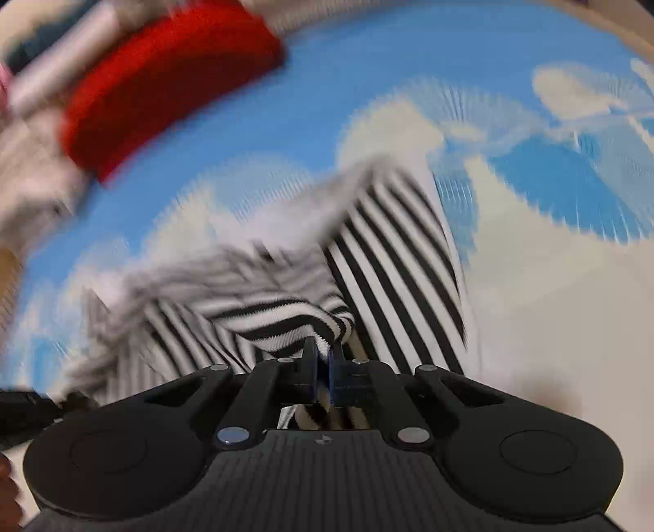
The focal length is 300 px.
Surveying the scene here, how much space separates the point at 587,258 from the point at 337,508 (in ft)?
0.901

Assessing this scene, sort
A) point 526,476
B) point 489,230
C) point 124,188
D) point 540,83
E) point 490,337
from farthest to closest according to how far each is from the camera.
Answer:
point 124,188, point 540,83, point 489,230, point 490,337, point 526,476

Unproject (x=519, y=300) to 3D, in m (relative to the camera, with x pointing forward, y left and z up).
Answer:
(0.202, -0.151, -0.019)

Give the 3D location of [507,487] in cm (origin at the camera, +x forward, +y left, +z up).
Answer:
(3.7, -3.2, -3.7)

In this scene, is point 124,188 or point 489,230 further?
point 124,188

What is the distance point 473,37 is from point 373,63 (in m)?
0.235

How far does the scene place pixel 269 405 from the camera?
7.2cm

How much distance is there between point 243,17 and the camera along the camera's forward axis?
0.501 metres

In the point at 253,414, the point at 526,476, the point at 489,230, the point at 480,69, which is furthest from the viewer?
the point at 480,69

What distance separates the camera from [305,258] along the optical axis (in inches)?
10.84

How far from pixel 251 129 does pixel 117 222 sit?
13.23 inches

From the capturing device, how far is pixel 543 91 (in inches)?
11.69

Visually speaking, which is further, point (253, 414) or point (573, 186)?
point (573, 186)

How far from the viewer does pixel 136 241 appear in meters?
0.447

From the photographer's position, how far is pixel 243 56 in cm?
50.4

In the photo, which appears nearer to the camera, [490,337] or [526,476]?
[526,476]

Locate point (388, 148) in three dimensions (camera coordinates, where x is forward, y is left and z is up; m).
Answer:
(0.335, -0.075, 0.150)

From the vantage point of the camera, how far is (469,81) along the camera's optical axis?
1.158ft

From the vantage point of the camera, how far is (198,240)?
1.243 ft

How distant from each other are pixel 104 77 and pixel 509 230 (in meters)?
0.813

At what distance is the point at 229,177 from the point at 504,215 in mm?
370

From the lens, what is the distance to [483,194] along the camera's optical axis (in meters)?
0.259

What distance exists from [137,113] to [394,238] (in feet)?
2.150
